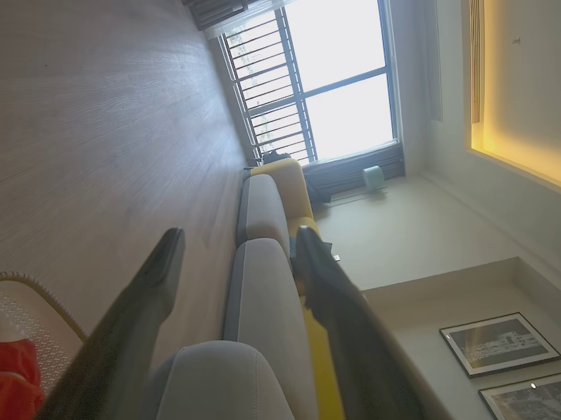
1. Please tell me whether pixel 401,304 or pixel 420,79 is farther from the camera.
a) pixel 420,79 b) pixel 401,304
a) pixel 420,79
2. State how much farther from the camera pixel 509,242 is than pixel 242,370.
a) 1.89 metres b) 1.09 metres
a) 1.89 metres
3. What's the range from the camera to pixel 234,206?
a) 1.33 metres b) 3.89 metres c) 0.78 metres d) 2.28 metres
d) 2.28 metres
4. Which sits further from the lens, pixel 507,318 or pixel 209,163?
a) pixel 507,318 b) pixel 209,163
a) pixel 507,318
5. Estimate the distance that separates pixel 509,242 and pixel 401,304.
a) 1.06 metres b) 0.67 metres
a) 1.06 metres
